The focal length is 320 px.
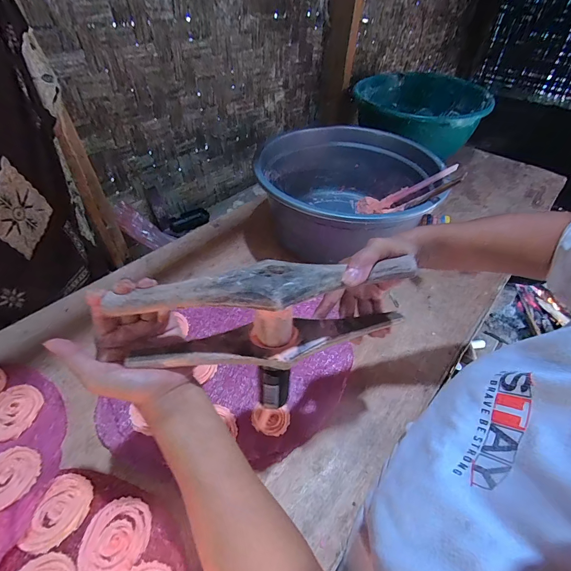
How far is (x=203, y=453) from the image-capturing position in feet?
1.008

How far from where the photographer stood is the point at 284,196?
0.584 m

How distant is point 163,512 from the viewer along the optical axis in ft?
1.332

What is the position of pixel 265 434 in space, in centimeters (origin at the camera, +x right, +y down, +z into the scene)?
(-2.7, 21.2, 46.2)

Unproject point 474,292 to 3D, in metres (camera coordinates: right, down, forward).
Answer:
(0.386, 0.014, 0.637)

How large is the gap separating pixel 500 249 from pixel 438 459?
0.806 feet

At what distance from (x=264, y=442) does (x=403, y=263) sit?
0.314m

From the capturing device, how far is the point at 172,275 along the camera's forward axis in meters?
0.685

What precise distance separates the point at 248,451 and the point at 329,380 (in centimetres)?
16.2

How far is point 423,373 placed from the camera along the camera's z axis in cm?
52.9

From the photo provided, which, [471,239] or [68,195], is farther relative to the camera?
[68,195]

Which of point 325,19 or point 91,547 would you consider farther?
point 325,19

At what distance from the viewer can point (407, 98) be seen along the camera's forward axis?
108.9 centimetres

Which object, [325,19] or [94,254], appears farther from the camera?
[325,19]

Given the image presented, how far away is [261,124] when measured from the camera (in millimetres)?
997

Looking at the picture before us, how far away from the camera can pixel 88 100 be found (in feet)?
2.160

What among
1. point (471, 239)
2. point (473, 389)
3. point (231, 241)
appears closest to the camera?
point (473, 389)

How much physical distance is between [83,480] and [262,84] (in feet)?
3.255

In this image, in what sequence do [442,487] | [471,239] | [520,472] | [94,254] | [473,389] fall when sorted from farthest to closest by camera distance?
1. [94,254]
2. [471,239]
3. [473,389]
4. [442,487]
5. [520,472]

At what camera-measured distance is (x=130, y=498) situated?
41.5 cm

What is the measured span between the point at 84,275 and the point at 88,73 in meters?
0.388

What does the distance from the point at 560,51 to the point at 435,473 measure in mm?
1893

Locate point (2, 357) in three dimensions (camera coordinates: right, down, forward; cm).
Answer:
(-46.9, 11.9, 56.2)
